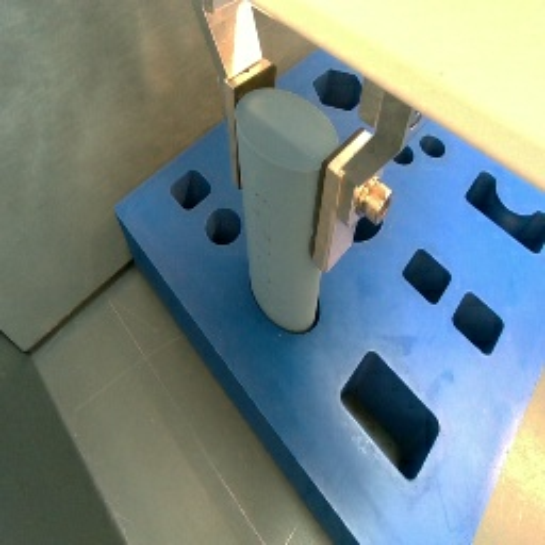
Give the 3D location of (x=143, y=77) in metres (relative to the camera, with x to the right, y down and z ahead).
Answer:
(-0.090, -0.110, 0.245)

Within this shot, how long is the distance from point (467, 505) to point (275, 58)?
0.944 feet

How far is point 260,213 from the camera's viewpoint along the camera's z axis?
0.130m

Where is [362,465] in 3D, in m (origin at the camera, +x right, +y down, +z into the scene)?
(0.043, 0.064, 0.148)

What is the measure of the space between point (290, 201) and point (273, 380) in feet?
0.245

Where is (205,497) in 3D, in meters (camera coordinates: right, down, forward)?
(-0.034, 0.094, 0.187)

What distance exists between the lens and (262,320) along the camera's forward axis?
0.180m

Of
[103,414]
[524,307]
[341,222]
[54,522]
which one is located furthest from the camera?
[103,414]

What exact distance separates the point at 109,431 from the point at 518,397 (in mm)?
225

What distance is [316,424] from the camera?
0.512ft

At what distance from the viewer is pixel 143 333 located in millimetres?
229

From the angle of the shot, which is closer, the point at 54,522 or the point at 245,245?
the point at 54,522

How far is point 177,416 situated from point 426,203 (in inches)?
7.44

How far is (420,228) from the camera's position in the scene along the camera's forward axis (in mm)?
208

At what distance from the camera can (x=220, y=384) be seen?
0.208 metres

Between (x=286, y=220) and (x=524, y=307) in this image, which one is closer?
(x=286, y=220)

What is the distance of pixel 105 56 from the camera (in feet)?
0.756

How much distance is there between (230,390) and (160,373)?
0.055m

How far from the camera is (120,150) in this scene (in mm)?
240

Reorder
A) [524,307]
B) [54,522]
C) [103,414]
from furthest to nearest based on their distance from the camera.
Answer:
[103,414]
[524,307]
[54,522]

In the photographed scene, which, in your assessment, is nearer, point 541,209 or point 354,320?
point 354,320

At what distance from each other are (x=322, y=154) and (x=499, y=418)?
0.132 m

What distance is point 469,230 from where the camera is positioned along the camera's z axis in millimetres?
208
